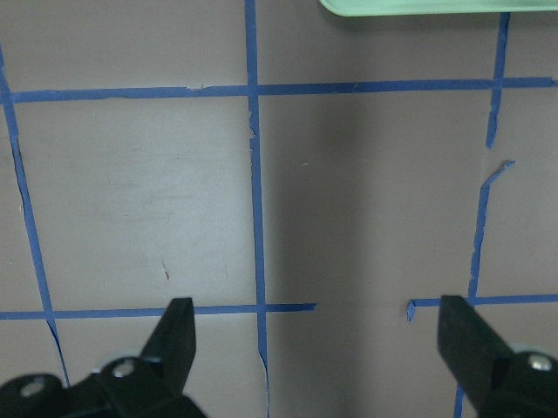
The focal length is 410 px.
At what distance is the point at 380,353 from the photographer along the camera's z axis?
48.4 cm

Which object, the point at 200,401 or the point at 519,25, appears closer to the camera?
the point at 519,25

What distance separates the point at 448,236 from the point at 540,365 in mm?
366

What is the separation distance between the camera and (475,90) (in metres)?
0.40

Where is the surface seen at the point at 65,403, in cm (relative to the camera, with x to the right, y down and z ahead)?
(-5.1, 4.6, 9.5)

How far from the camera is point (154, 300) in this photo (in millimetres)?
459

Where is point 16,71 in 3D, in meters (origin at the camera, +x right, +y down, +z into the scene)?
(-0.258, -0.130, 0.388)

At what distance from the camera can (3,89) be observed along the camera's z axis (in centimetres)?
39.2

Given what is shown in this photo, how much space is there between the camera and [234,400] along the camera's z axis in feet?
1.64

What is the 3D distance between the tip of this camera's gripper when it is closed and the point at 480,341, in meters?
0.06

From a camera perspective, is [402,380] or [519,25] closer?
[519,25]

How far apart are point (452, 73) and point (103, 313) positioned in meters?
0.45

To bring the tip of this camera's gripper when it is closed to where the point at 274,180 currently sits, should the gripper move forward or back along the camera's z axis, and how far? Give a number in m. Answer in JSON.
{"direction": "forward", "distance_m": 0.263}

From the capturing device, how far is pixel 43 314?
0.46 meters

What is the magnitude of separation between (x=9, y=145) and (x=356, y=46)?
356 millimetres

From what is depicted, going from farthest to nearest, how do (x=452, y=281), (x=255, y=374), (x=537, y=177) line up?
(x=255, y=374) → (x=452, y=281) → (x=537, y=177)

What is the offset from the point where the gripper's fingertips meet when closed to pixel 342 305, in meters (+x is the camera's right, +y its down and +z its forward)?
(0.052, 0.073, 0.306)

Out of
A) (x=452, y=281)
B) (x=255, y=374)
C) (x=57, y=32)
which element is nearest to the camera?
(x=57, y=32)

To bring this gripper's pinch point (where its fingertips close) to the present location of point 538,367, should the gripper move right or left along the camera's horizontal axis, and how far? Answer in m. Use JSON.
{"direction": "right", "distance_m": 0.048}

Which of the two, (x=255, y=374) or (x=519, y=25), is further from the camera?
(x=255, y=374)

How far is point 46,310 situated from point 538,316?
22.25 inches

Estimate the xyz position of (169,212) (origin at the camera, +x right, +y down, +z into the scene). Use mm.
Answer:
(-123, 6, 430)

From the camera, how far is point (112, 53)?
0.39m

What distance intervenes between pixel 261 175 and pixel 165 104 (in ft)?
0.38

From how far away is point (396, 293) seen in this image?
0.46 m

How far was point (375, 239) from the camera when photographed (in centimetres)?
44.3

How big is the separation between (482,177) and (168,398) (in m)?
0.42
